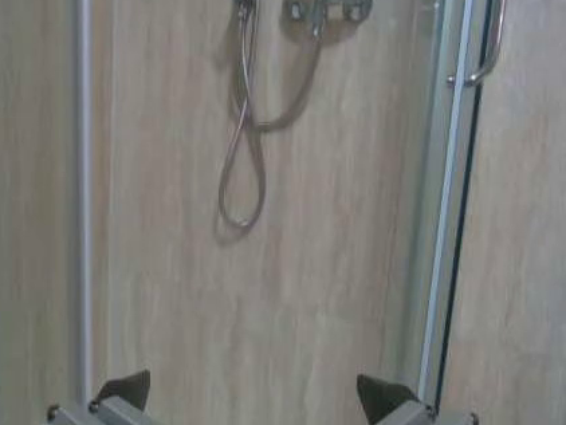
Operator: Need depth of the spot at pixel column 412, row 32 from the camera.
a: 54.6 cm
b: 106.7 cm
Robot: b
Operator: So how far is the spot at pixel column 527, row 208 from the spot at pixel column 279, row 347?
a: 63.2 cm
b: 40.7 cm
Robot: a
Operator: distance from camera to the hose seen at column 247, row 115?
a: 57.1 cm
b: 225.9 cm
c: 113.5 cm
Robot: c
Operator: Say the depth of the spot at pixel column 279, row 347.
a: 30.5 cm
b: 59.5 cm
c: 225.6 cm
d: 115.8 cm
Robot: d
